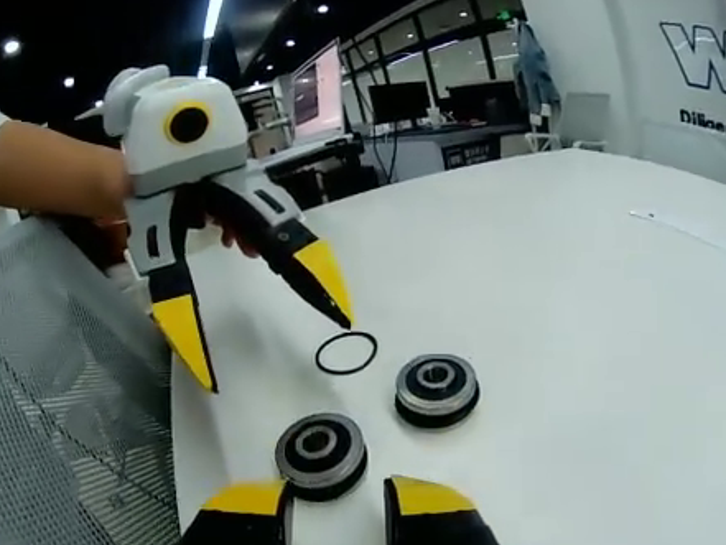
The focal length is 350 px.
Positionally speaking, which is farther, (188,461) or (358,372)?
(358,372)

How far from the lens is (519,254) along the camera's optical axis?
32.4 cm

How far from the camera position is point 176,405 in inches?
8.16

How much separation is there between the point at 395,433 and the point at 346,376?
58 mm

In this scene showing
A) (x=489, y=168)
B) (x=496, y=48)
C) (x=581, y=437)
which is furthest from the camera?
(x=496, y=48)

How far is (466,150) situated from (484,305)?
2.01 metres

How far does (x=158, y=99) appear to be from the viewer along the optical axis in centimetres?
14.9

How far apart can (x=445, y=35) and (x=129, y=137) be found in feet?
13.76

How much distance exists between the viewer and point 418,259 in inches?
13.89

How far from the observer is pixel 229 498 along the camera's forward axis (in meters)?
0.08

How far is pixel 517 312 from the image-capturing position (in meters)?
0.24

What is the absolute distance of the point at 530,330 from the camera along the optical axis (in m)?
0.22

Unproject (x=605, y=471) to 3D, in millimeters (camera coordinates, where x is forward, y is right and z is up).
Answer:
(111, 114, -83)

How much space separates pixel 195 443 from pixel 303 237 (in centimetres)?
13.9

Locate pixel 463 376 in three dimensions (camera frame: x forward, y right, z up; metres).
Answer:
(0.169, 0.052, -0.052)

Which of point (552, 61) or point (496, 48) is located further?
point (496, 48)

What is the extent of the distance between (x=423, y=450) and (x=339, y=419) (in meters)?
0.04

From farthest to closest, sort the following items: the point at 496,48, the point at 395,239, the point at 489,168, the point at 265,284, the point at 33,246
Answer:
the point at 496,48 → the point at 489,168 → the point at 395,239 → the point at 265,284 → the point at 33,246

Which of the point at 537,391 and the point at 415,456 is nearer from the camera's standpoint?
the point at 415,456

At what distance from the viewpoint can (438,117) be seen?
7.320ft

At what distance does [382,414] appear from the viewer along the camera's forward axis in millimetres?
177

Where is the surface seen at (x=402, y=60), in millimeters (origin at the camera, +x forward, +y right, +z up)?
(3883, 568, 2732)

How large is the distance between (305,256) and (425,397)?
9.5cm
